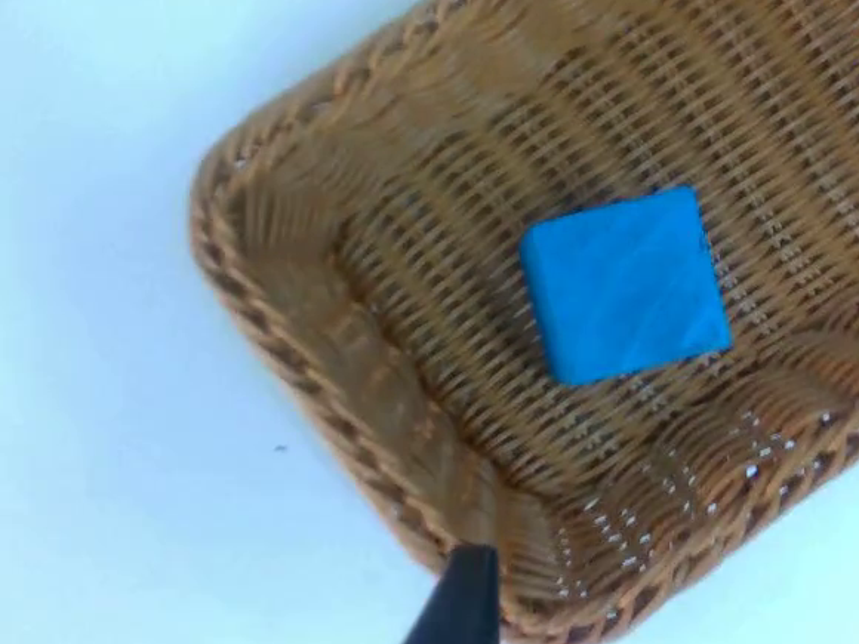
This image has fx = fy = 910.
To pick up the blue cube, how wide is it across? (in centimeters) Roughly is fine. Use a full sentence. The blue cube is approximately 5cm in width.
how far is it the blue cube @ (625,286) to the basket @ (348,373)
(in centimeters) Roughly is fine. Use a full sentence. The basket lies at a distance from the blue cube of about 9cm.
